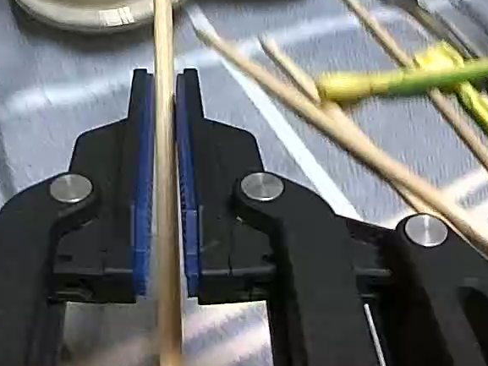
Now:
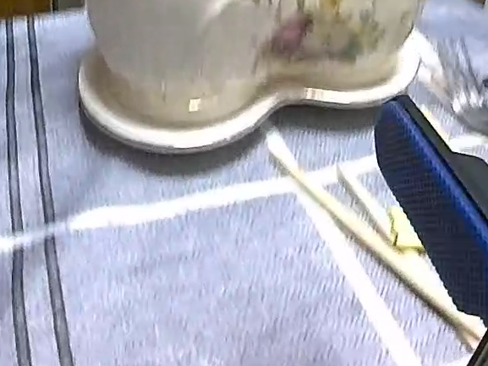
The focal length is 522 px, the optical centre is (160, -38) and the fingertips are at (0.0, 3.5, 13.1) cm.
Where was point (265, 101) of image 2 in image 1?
out of view
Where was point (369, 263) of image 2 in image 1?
[299, 125]
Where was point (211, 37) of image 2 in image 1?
out of view
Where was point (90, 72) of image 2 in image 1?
out of view
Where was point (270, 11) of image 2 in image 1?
out of view
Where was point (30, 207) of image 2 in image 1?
out of view
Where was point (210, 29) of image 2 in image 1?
out of view
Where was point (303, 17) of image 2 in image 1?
out of view
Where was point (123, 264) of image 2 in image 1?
[63, 140]
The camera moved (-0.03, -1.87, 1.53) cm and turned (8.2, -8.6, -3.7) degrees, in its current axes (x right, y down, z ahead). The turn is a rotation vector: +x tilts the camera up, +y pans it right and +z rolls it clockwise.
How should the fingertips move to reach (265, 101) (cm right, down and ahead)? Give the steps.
Match in image 1: out of view, so can't triangulate
Estimated depth ≈ 23.7 cm
Right of the camera ≈ 5.0 cm
Down from the camera ≈ 6.6 cm
Offset = (right, down, depth) − fingertips = (5.0, 6.6, 23.7) − (0.0, 3.5, 13.1) = (5.0, 3.1, 10.6) cm
Between the fingers? no
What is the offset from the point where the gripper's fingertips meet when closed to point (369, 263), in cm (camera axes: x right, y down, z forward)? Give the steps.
Match in image 1: (299, 125)
Lens distortion: too large to triangulate
Estimated depth ≈ 17.4 cm
Right of the camera ≈ 8.5 cm
Down from the camera ≈ 12.3 cm
Offset = (right, down, depth) − fingertips = (8.5, 12.3, 17.4) − (0.0, 3.5, 13.1) = (8.5, 8.8, 4.3) cm
Between the fingers? no
